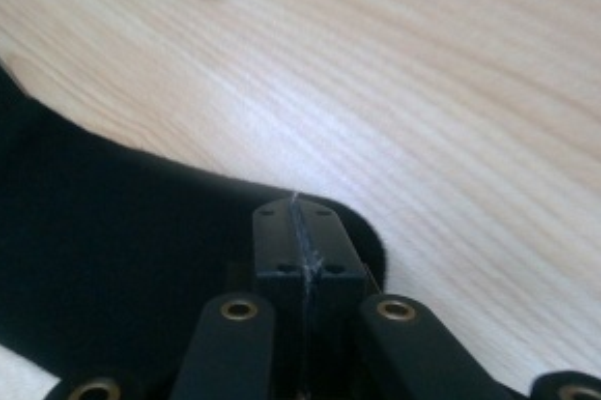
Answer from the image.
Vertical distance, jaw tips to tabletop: 33 millimeters
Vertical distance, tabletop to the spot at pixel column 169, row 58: 0 millimeters
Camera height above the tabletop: 137 millimeters
